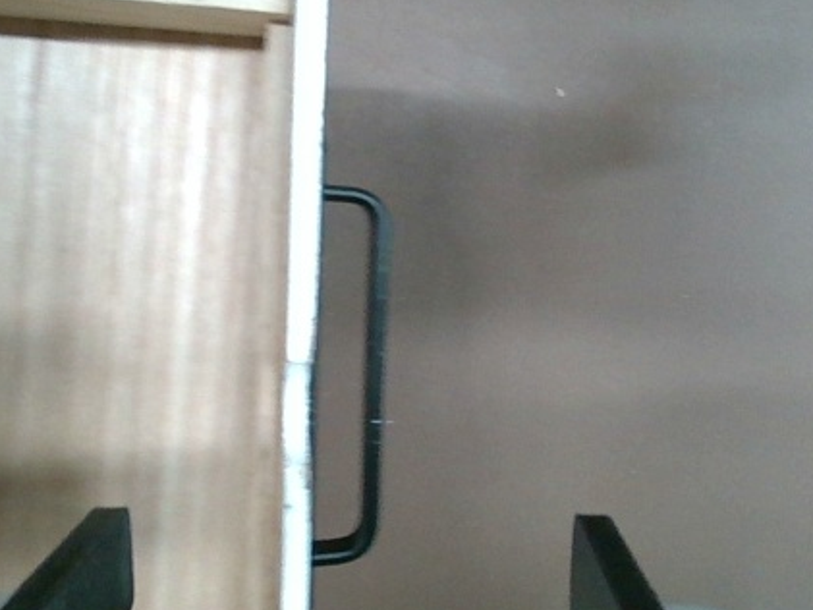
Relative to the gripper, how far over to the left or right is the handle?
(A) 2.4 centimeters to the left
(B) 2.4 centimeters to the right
A
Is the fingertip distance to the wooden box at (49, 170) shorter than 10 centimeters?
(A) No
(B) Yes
A
